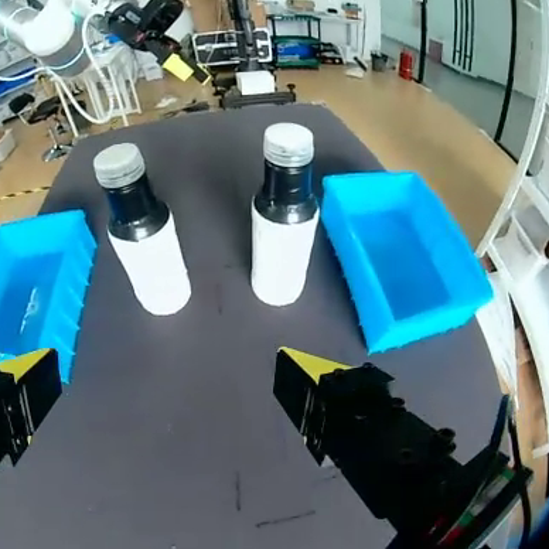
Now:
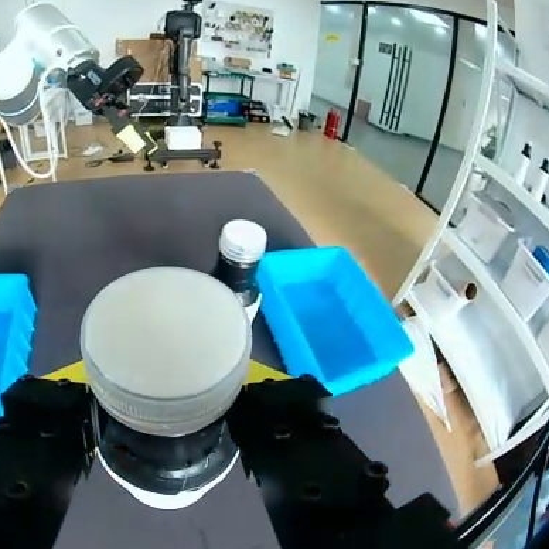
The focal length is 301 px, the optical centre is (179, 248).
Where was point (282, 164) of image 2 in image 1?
[359, 106]
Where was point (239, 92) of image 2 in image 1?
[308, 34]
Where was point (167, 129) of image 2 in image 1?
[238, 75]
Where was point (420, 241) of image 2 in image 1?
[501, 189]
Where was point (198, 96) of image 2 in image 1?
[266, 41]
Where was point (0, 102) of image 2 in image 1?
[48, 57]
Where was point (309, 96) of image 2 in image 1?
[379, 36]
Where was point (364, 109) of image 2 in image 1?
[436, 50]
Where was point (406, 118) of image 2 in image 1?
[479, 58]
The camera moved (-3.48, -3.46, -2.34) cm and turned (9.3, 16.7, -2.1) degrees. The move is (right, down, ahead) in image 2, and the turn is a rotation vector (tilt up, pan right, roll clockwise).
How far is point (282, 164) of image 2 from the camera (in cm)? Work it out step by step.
Match in image 1: (359, 106)
Lens distortion: too large to triangulate
Estimated depth ≈ 277.8 cm
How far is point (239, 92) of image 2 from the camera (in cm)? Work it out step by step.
Match in image 1: (308, 34)
Lens distortion: too large to triangulate
Estimated depth ≈ 378.2 cm
